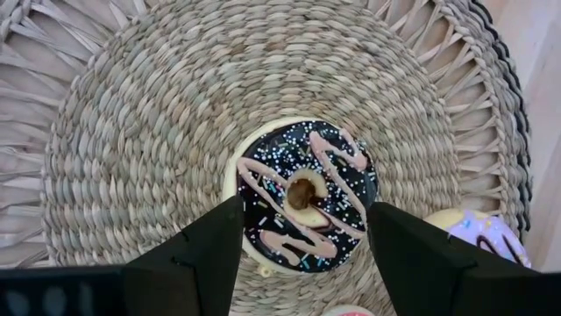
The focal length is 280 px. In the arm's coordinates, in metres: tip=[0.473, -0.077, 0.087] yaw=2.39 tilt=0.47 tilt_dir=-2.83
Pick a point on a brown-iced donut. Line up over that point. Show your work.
Brown-iced donut: pixel (301, 193)
Where the gripper would land: (288, 202)
Offset right in the picture ~ 0.010 m
Offset up in the picture ~ 0.004 m
Picture right, in the arm's axes = (cos(yaw), sin(yaw)) = (cos(2.39), sin(2.39)) = (-0.731, 0.683)
Picture up, in the arm's axes = (-sin(yaw), cos(yaw)) = (-0.683, -0.731)
Move = offset right * picture right + offset up * picture up = 0.010 * (-0.731, 0.683) + 0.004 * (-0.683, -0.731) = (-0.010, 0.004) m
Goal = tip + move = (0.473, -0.077) + (-0.010, 0.004) = (0.463, -0.073) m
Length of the move = sqrt((-0.010)**2 + 0.004**2) = 0.011 m
Already lined up (within 0.02 m)? 0.011 < 0.02, so yes
